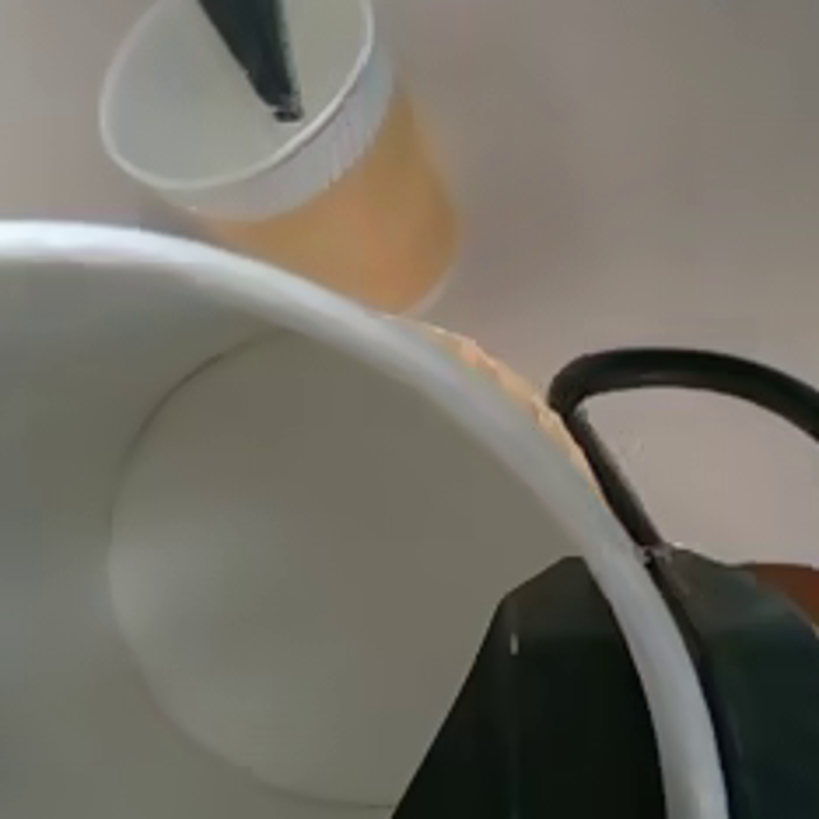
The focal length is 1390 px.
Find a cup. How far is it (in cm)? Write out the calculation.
Location: (330, 197)
Opposite edges: (164, 202), (408, 105)
Size in the image = √((408 − 164)² + (202 − 105)²) = 263 px
Physical size ≈ 6.0 cm
Distance from the camera = focal length × physical size ÷ size in the image = 1390 × 6.0 ÷ 263 = 31.7 cm
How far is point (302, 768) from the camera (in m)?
0.138
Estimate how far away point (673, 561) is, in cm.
7.9
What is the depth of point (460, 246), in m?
0.378
